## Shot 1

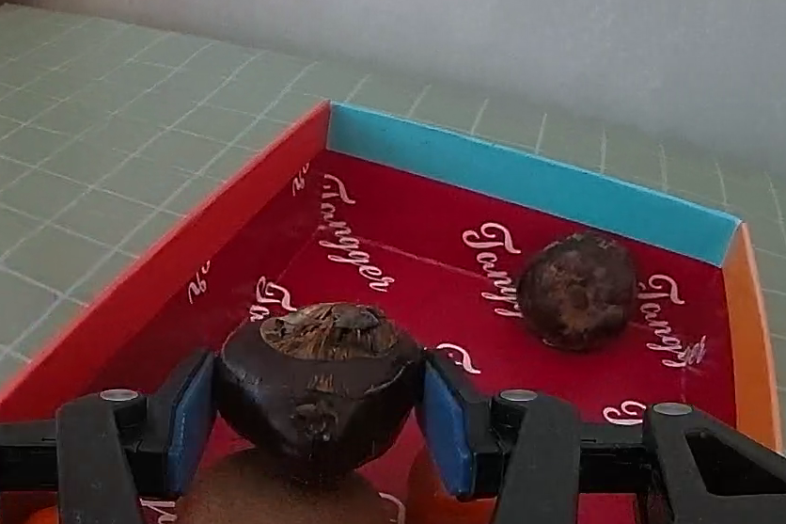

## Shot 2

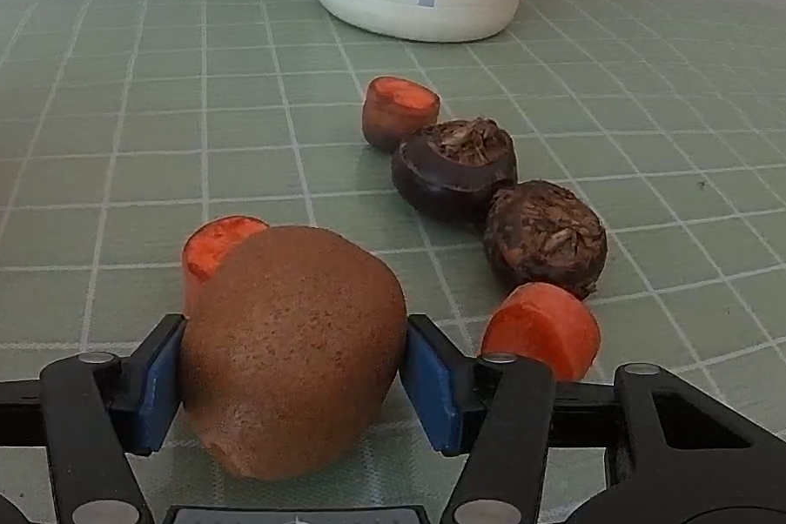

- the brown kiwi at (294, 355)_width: 45 mm
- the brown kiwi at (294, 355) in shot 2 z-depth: 122 mm
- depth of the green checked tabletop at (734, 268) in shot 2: 202 mm
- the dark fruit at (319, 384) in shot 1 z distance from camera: 123 mm
